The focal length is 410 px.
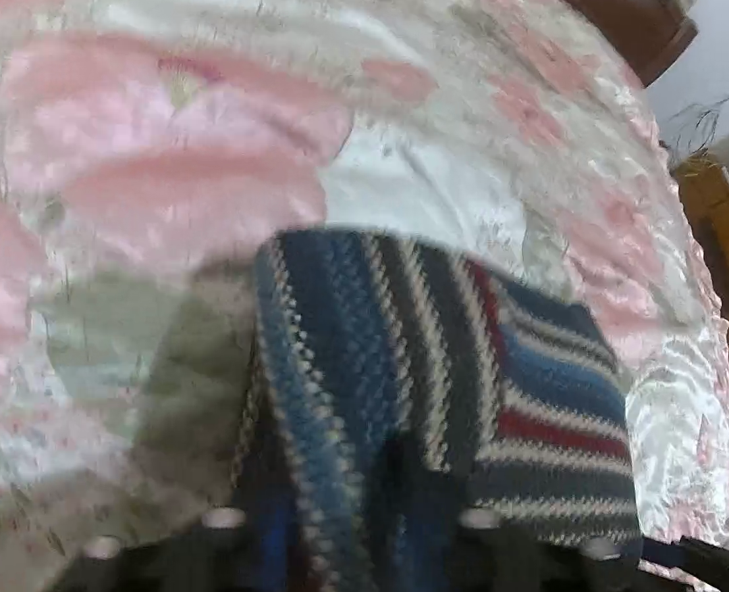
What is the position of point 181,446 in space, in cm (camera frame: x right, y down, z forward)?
(-6.6, 5.3, 12.8)

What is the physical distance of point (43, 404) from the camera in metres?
0.103

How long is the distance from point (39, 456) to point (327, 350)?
0.351 feet

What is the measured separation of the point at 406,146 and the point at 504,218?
10.1 centimetres

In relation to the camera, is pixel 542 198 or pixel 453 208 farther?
pixel 542 198

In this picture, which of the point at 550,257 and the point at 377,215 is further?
the point at 550,257

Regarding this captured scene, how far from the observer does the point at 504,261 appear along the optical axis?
0.291 metres

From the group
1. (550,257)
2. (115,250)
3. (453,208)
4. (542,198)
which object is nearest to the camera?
(115,250)

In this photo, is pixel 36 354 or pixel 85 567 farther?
pixel 36 354

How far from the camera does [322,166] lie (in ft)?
0.724

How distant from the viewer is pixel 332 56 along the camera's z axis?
0.275 metres

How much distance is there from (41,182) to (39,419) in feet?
0.328

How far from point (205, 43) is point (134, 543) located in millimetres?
273

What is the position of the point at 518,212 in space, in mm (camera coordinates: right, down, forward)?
(129, -73, 318)

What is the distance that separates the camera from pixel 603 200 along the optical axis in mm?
498

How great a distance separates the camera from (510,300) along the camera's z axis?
0.603 feet

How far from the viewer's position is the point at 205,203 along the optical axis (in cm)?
17.3

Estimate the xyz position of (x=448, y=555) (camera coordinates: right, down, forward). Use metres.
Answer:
(0.018, 0.052, 0.069)

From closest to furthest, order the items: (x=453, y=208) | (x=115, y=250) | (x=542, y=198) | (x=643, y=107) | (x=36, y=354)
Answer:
(x=36, y=354) < (x=115, y=250) < (x=453, y=208) < (x=542, y=198) < (x=643, y=107)

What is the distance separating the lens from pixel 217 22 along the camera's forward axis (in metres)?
0.225

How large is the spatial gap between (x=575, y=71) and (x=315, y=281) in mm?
962

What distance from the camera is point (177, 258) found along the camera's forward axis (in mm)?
157

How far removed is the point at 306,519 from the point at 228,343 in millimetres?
85
